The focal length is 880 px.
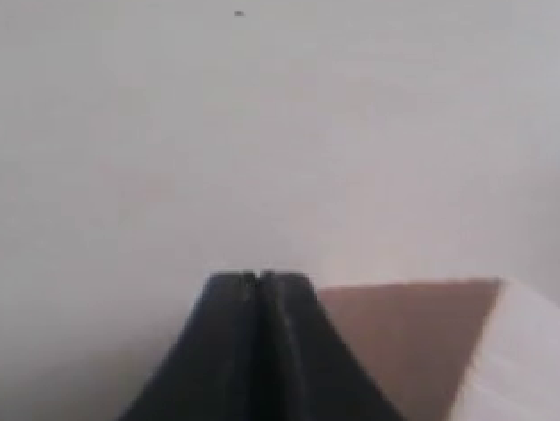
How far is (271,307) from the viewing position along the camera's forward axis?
0.105 meters

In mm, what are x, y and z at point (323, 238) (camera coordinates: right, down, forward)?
(10, 6, 202)

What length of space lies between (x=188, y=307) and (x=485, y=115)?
88mm

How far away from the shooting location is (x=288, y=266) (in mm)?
198

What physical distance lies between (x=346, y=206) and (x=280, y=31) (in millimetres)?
44

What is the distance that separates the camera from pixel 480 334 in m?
0.126

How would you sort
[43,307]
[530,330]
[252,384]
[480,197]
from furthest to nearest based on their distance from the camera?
[480,197], [43,307], [530,330], [252,384]

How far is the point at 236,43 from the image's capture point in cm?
20.2

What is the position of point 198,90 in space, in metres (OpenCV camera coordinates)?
(-0.019, -0.027, 0.198)

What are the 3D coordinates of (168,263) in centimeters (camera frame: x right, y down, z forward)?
(-2.4, 1.1, 19.1)

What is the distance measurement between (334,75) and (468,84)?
0.116ft

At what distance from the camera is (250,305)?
10.6cm

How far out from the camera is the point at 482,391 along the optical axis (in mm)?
124

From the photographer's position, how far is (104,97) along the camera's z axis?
0.628 ft

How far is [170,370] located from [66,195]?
10.3 cm

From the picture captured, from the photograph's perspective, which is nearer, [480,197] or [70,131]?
[70,131]

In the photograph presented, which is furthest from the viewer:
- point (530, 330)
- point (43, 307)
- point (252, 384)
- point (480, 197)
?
point (480, 197)

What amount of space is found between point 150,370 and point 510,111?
0.108m

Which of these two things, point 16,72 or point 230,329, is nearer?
point 230,329

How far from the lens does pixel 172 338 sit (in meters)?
0.189

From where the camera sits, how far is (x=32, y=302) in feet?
0.597

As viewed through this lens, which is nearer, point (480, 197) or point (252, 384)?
point (252, 384)
